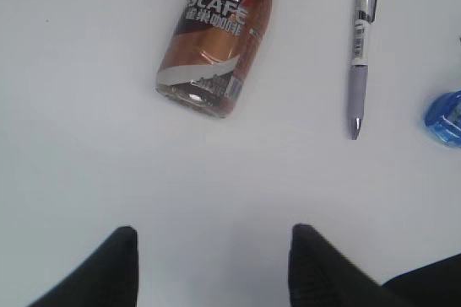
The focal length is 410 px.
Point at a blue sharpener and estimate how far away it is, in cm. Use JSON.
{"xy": [452, 118], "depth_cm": 30.7}
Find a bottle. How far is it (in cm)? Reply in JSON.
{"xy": [215, 33], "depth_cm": 25.9}
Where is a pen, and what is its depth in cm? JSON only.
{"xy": [361, 41], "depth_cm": 31.1}
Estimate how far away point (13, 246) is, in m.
0.312
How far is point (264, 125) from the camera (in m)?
0.317
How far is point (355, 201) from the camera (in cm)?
32.1
